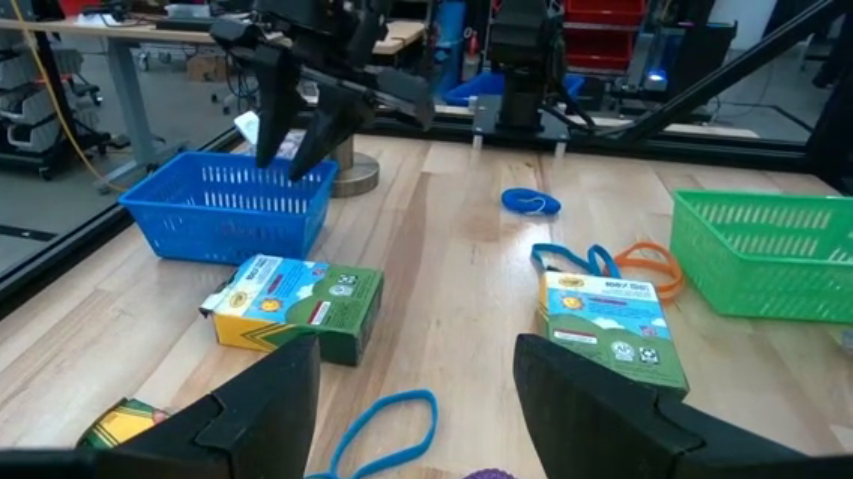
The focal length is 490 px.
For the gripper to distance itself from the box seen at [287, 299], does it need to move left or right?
Right

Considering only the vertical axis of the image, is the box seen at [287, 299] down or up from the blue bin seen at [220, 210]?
Down

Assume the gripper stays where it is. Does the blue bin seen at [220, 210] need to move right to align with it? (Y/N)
Y

